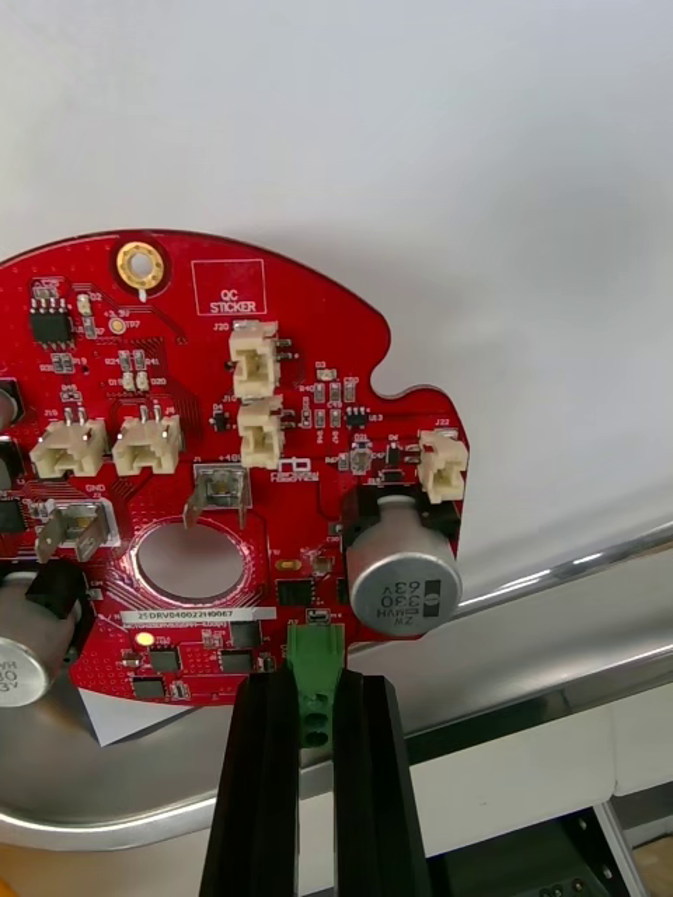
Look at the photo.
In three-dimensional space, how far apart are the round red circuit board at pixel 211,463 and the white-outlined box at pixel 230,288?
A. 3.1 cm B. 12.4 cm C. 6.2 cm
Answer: A
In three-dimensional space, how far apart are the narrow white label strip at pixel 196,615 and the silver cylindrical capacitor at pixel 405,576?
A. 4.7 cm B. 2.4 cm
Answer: A
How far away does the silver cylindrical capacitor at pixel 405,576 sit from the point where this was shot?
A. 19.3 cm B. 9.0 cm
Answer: B
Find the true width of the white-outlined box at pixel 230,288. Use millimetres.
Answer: 11 mm
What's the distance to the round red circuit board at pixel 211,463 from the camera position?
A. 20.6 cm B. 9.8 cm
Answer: B
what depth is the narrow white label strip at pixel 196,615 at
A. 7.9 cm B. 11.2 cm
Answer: B
